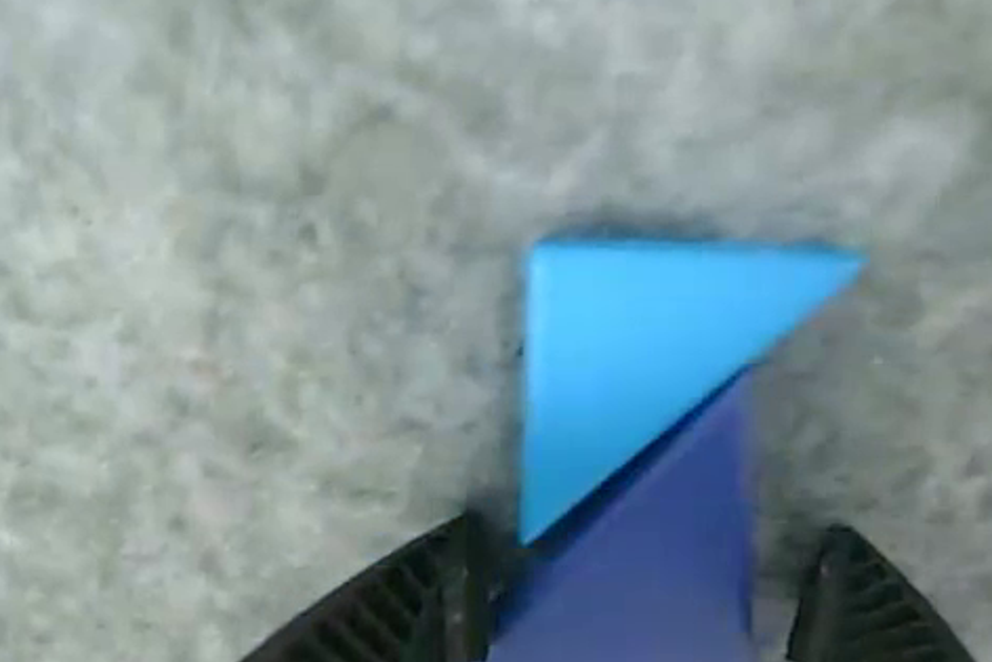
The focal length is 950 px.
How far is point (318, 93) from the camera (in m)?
0.098
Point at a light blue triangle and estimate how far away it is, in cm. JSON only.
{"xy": [639, 345], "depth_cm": 10.2}
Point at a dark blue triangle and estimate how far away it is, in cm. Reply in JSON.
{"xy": [650, 631], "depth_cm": 11.6}
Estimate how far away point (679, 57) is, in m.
0.098
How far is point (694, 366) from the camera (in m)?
0.103
